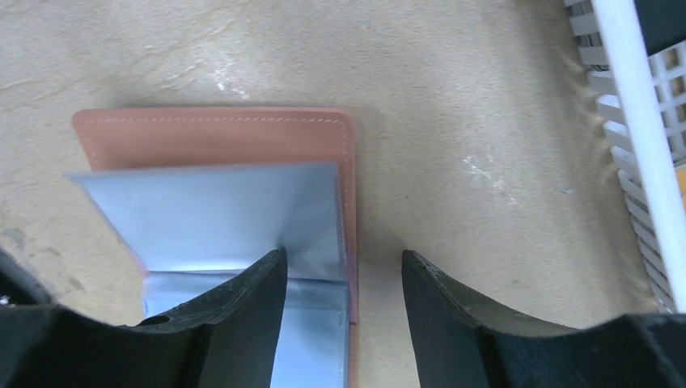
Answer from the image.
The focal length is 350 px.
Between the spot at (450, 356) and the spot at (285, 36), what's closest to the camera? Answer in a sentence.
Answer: Out of the spot at (450, 356) and the spot at (285, 36), closest to the camera is the spot at (450, 356).
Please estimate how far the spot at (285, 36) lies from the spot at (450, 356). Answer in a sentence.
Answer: A straight line from the spot at (285, 36) to the spot at (450, 356) would be 116 mm long.
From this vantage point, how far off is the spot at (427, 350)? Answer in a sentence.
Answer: In camera coordinates, the spot at (427, 350) has a depth of 99 mm.
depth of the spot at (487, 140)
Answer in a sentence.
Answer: The z-distance from the camera to the spot at (487, 140) is 132 mm.
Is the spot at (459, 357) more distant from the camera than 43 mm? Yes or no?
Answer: Yes.
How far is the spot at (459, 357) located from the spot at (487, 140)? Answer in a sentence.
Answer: A string stretched from the spot at (459, 357) to the spot at (487, 140) would measure 87 mm.
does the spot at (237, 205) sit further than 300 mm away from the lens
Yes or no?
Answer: No.
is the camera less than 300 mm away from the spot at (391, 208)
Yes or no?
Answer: Yes.
